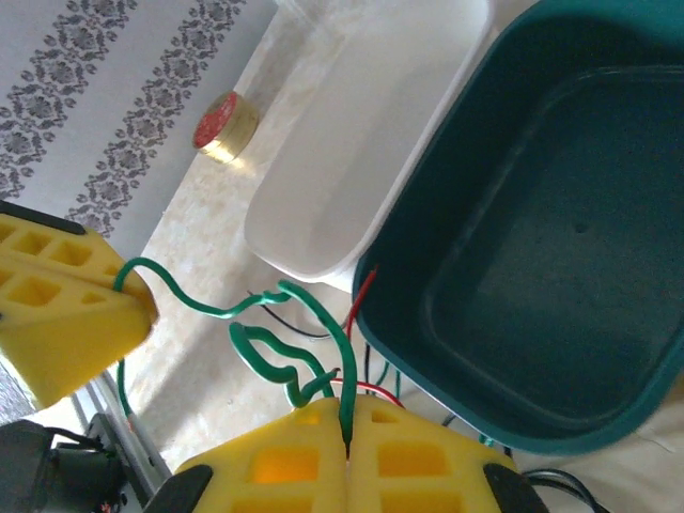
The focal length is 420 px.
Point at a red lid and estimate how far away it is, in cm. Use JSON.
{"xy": [215, 120], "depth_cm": 58.6}
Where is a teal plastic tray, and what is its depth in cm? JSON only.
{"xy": [526, 298], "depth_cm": 25.0}
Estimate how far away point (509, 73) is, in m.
0.270
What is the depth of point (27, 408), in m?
0.123
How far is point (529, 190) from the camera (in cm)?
27.6
